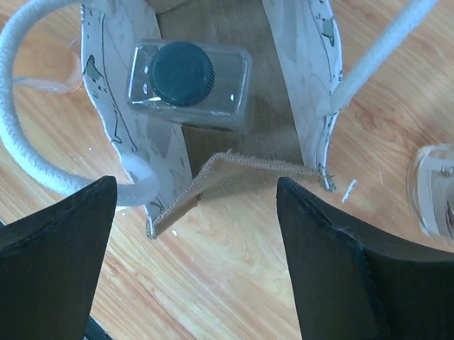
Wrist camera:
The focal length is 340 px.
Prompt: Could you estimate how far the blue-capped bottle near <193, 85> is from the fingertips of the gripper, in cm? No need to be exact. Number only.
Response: 6

